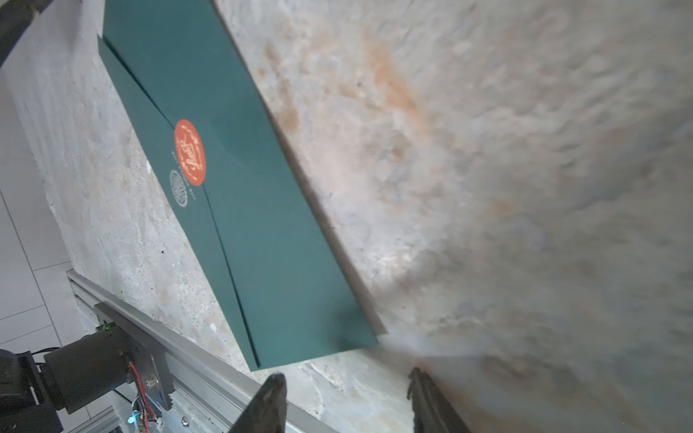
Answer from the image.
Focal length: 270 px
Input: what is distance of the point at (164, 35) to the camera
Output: 5.4 in
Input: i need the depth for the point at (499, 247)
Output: 2.7 in
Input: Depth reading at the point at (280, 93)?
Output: 4.0 in
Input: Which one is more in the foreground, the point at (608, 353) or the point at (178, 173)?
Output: The point at (608, 353)
